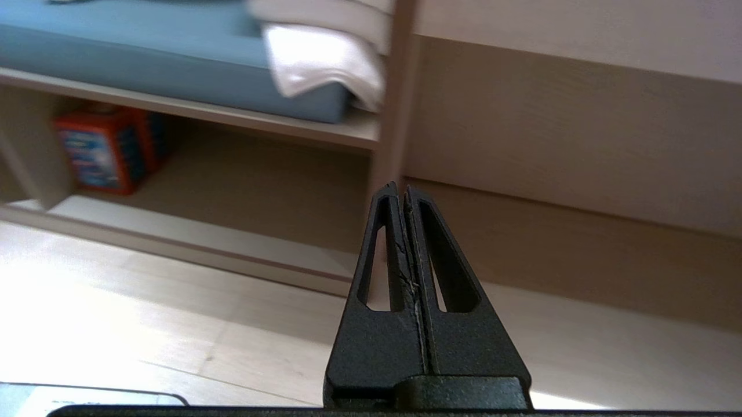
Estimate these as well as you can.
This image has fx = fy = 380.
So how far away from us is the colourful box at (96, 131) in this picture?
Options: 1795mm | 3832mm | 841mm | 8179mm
841mm
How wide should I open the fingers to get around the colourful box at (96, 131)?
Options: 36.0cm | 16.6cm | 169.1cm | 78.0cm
16.6cm
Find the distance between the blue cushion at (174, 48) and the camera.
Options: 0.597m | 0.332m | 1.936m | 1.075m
0.597m
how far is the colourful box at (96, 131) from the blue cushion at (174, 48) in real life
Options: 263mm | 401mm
401mm
